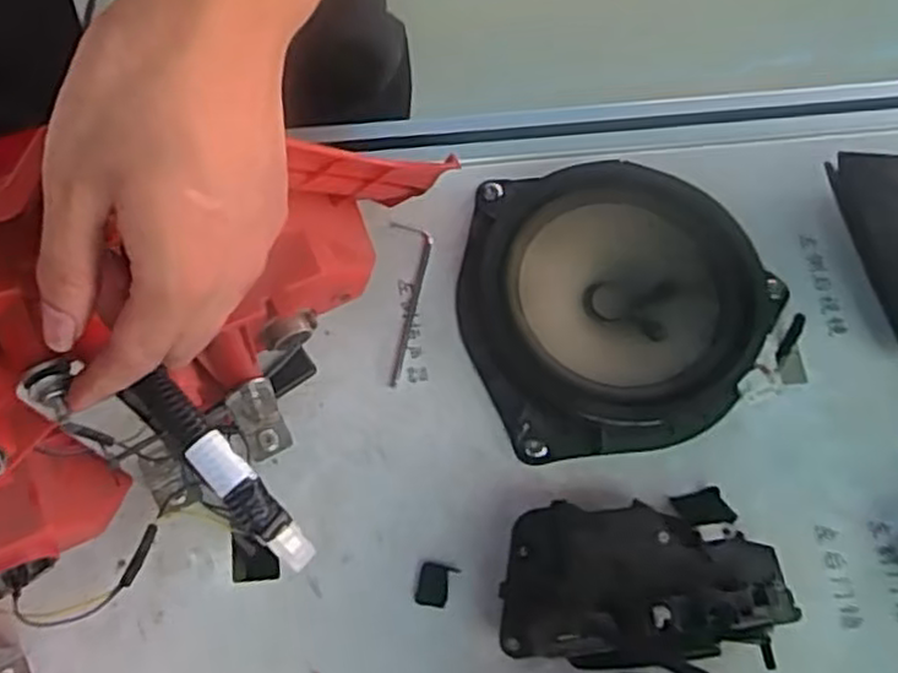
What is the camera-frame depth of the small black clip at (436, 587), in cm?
42.9
